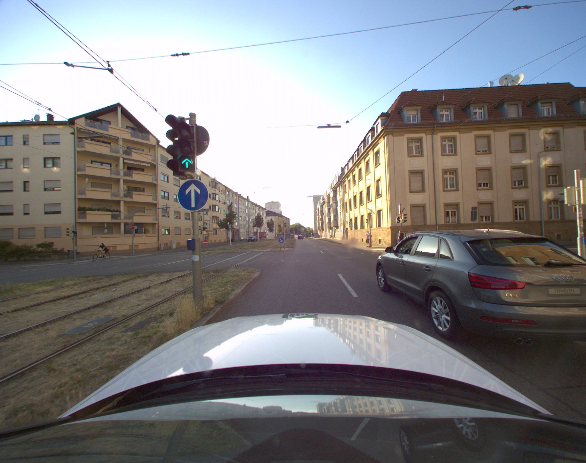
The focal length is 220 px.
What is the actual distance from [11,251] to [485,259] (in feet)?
124

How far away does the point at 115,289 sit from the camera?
21.5 feet

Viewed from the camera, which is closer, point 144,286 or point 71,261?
point 144,286

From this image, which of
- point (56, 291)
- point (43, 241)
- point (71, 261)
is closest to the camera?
point (56, 291)

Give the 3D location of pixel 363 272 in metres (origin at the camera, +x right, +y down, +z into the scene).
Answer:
(2.55, 1.60, 8.39)

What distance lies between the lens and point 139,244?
29048mm

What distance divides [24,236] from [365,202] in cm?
4203

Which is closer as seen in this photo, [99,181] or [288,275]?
[288,275]

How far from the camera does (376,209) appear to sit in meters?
25.5

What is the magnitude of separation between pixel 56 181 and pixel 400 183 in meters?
39.5

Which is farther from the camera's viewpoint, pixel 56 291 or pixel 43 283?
pixel 43 283

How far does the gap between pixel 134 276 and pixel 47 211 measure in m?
29.9

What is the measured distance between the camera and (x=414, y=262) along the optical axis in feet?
13.1

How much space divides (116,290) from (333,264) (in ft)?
26.9

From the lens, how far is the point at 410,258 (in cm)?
418

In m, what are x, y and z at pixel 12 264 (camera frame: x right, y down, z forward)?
(-25.77, 3.03, 19.82)

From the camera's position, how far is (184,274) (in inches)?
343

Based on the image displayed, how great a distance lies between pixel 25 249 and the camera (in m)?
22.7

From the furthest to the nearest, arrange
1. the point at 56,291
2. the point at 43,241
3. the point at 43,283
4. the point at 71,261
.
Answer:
the point at 43,241 > the point at 71,261 > the point at 43,283 > the point at 56,291

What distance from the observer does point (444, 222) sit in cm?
2160

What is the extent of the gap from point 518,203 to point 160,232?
4401cm

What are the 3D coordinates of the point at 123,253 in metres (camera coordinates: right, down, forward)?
(-21.31, 2.89, 26.93)

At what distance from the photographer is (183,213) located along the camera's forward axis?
3932 centimetres
